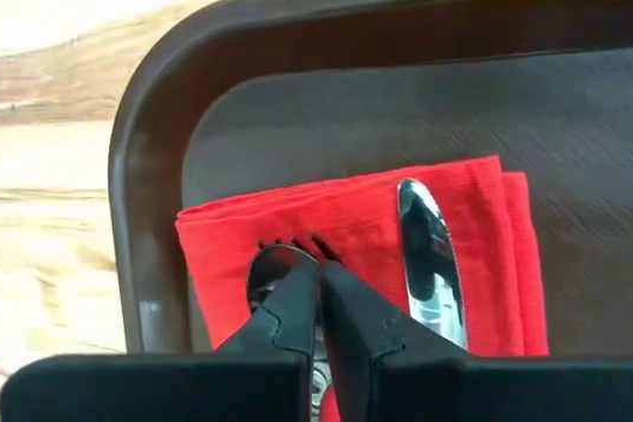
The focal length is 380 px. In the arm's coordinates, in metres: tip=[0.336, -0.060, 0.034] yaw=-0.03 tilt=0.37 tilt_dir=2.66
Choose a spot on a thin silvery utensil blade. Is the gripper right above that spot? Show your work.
Thin silvery utensil blade: pixel (430, 269)
Where the gripper would land: (342, 251)
Error right in the picture ~ 0.030 m
Error up in the picture ~ 0.003 m
Picture right, in the arm's axes = (cos(yaw), sin(yaw)) = (cos(-0.03), sin(-0.03)) = (1.000, -0.030)
Picture up, in the arm's axes = (-sin(yaw), cos(yaw)) = (0.030, 1.000)
Move = error right * picture right + error up * picture up = 0.030 * (1.000, -0.030) + 0.003 * (0.030, 1.000) = (0.030, 0.002) m
New position = tip + move = (0.336, -0.060) + (0.030, 0.002) = (0.366, -0.058) m
Length of the move = sqrt(0.030**2 + 0.002**2) = 0.030 m
Lined up (within 0.02 m)? 0.030 >= 0.02, so no
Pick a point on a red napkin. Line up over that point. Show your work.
Red napkin: pixel (342, 209)
Where the gripper would land: (342, 251)
Error right in the picture ~ 0.002 m
Error up in the picture ~ 0.018 m
Picture right, in the arm's axes = (cos(yaw), sin(yaw)) = (cos(-0.03), sin(-0.03)) = (1.000, -0.030)
Picture up, in the arm's axes = (-sin(yaw), cos(yaw)) = (0.030, 1.000)
Move = error right * picture right + error up * picture up = 0.002 * (1.000, -0.030) + 0.018 * (0.030, 1.000) = (0.003, 0.018) m
New position = tip + move = (0.336, -0.060) + (0.003, 0.018) = (0.339, -0.042) m
Length of the move = sqrt(0.003**2 + 0.018**2) = 0.018 m
Lined up before the move (within 0.02 m)? 0.018 < 0.02, so yes
